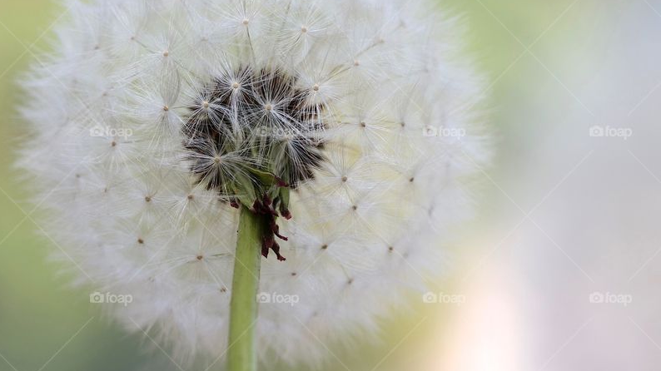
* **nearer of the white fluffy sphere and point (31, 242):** the white fluffy sphere
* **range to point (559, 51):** 10.4cm
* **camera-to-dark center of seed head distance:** 7.5cm
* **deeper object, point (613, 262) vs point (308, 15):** point (613, 262)
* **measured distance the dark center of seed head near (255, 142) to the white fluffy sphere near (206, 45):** 1.1cm
